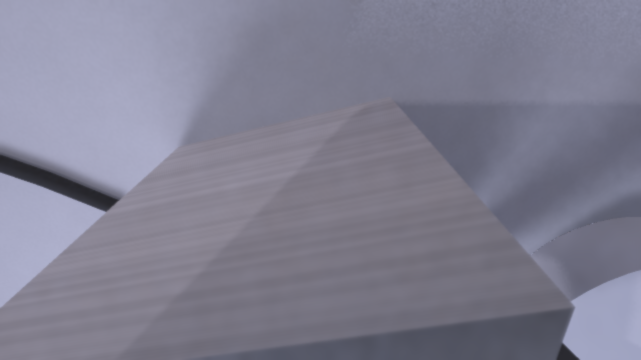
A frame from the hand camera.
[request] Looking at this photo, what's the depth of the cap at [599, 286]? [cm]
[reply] 7.2 cm.
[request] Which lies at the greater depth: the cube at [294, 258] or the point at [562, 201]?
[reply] The point at [562, 201].
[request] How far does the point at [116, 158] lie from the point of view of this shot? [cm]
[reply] 7.2 cm.
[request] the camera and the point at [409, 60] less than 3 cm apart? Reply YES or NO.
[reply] NO.
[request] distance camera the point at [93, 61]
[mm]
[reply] 60 mm.
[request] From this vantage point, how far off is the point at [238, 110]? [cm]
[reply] 6.6 cm.
